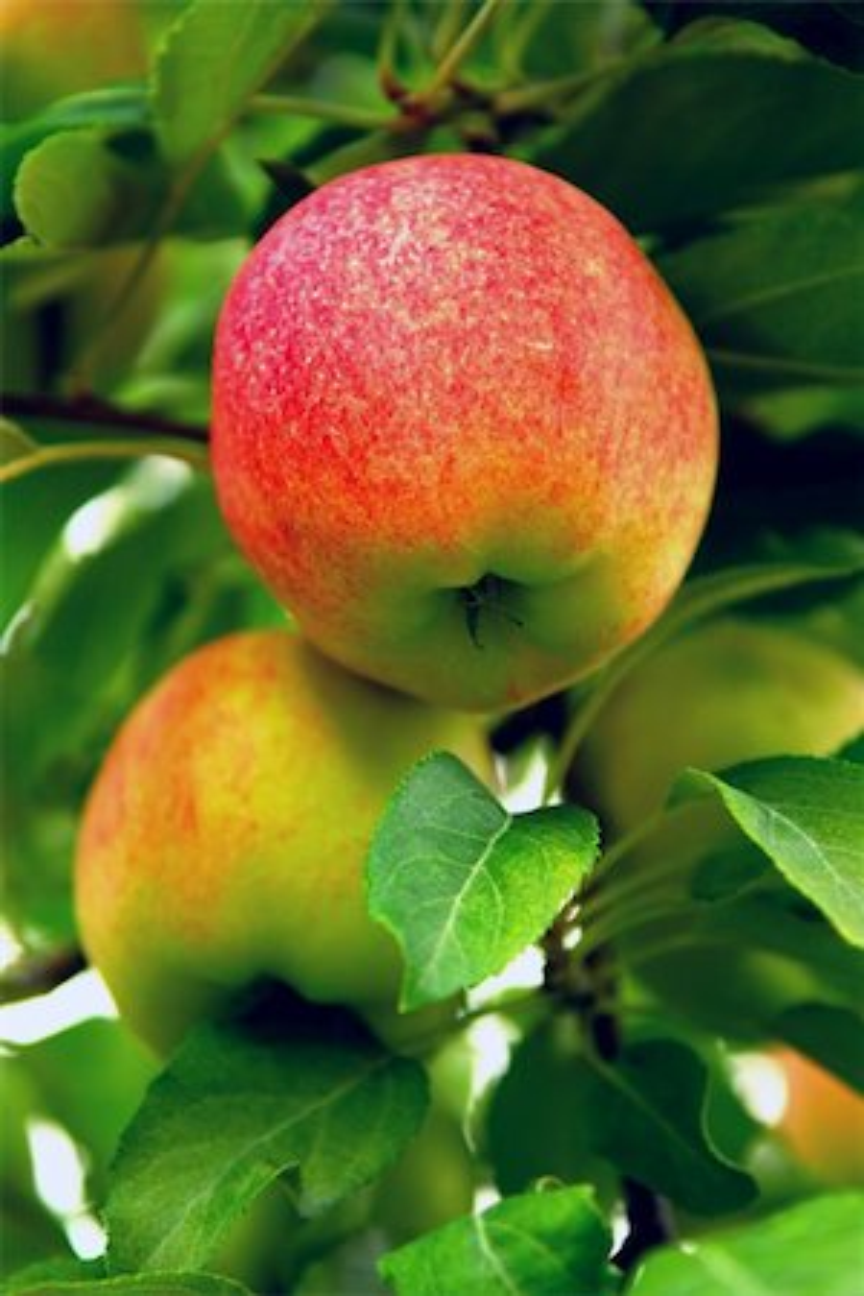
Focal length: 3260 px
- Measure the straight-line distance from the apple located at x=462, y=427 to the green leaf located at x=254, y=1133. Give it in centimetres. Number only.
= 10.8
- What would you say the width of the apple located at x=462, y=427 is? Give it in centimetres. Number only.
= 7.6
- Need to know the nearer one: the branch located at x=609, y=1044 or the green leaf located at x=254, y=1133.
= green leaf
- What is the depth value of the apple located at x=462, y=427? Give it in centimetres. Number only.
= 43.6
